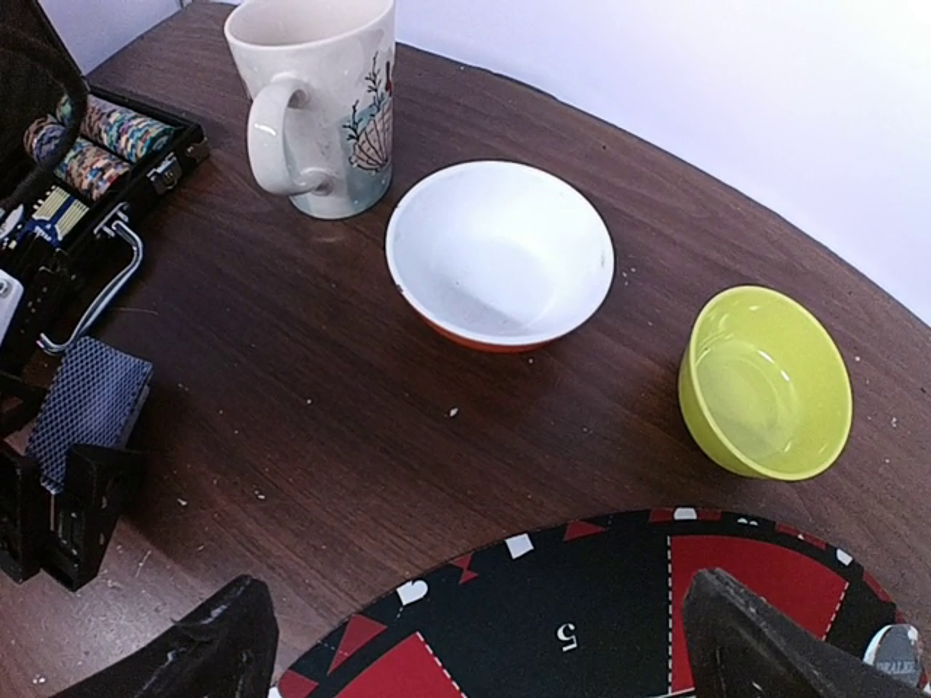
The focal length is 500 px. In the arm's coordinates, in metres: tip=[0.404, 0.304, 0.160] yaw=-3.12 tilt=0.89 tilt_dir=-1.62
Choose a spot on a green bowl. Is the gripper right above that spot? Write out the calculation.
Green bowl: pixel (764, 381)
Going straight down, the gripper lands at: (455, 594)
Error right in the picture ≈ 0.190 m
Error up in the picture ≈ 0.108 m
Picture right, in the arm's axes = (cos(yaw), sin(yaw)) = (cos(-3.12), sin(-3.12)) = (-1.000, -0.022)
Picture up, in the arm's axes = (-sin(yaw), cos(yaw)) = (0.022, -1.000)
Move = error right * picture right + error up * picture up = 0.190 * (-1.000, -0.022) + 0.108 * (0.022, -1.000) = (-0.188, -0.112) m
New position = tip + move = (0.404, 0.304) + (-0.188, -0.112) = (0.216, 0.192) m
Distance to move = sqrt((-0.188)^2 + (-0.112)^2) = 0.219 m
Lined up (within 0.02 m)? 0.219 >= 0.02, so no
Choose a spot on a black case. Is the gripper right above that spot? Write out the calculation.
Black case: pixel (69, 268)
Going straight down, the gripper lands at: (455, 594)
Error right in the picture ≈ -0.269 m
Error up in the picture ≈ 0.178 m
Picture right, in the arm's axes = (cos(yaw), sin(yaw)) = (cos(-3.12), sin(-3.12)) = (-1.000, -0.022)
Picture up, in the arm's axes = (-sin(yaw), cos(yaw)) = (0.022, -1.000)
Move = error right * picture right + error up * picture up = -0.269 * (-1.000, -0.022) + 0.178 * (0.022, -1.000) = (0.273, -0.172) m
New position = tip + move = (0.404, 0.304) + (0.273, -0.172) = (0.677, 0.132) m
Distance to move = sqrt(0.273^2 + (-0.172)^2) = 0.323 m
Lined up (within 0.02 m)? 0.323 >= 0.02, so no
